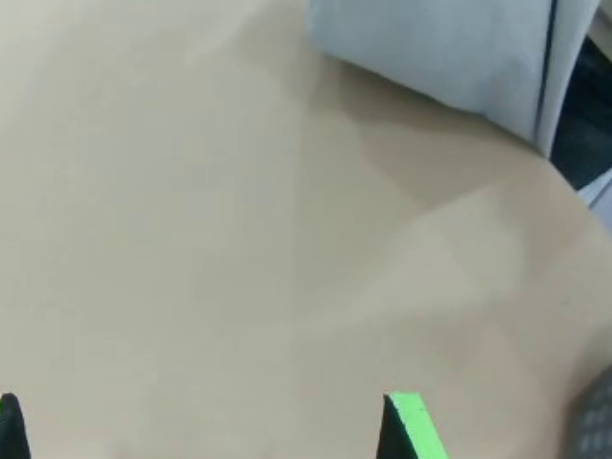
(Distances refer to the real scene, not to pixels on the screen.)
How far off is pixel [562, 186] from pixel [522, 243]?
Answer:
82 mm.
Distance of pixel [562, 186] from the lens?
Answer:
568 mm.
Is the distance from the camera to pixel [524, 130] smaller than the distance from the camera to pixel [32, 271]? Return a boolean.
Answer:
False
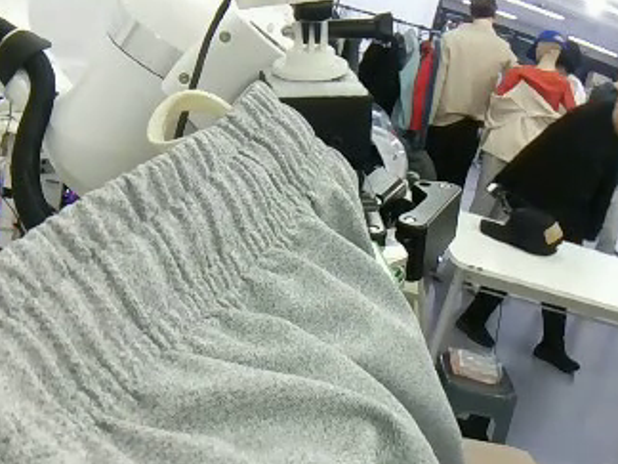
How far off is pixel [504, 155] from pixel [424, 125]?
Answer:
511 mm.
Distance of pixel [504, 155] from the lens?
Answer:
3891 mm.
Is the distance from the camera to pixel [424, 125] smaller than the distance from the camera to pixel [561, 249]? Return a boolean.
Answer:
False
